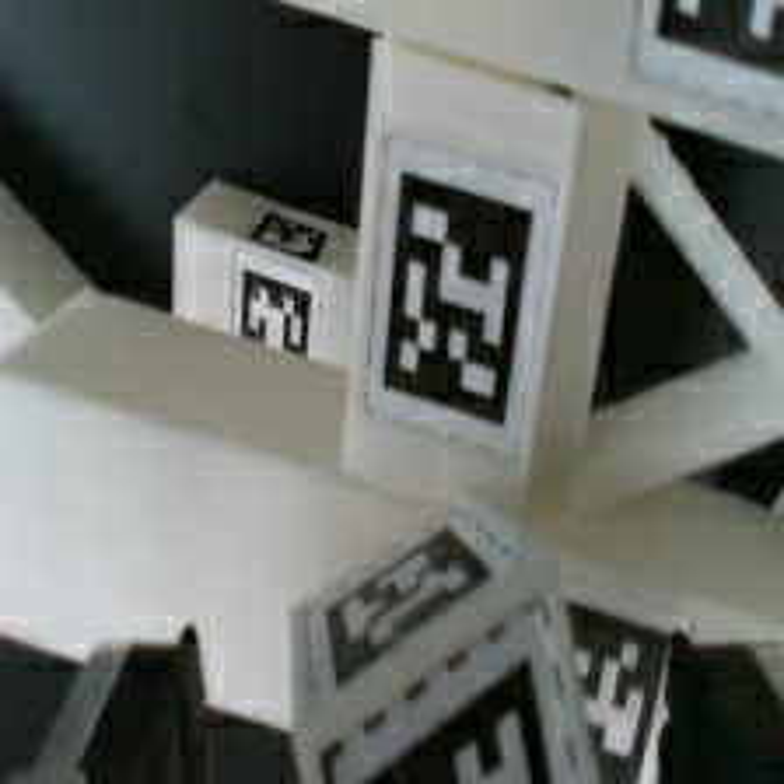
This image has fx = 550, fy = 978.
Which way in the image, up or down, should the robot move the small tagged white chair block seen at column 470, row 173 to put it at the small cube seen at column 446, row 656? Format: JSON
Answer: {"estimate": "down"}
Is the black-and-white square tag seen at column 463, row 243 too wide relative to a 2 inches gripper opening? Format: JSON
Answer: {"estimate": false}
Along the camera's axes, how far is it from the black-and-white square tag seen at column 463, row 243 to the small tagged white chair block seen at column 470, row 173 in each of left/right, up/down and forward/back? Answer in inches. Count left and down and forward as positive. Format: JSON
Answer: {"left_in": 0.0, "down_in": -0.2, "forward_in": -0.1}
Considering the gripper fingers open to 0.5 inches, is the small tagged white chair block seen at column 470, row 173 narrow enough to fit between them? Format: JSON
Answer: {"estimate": false}
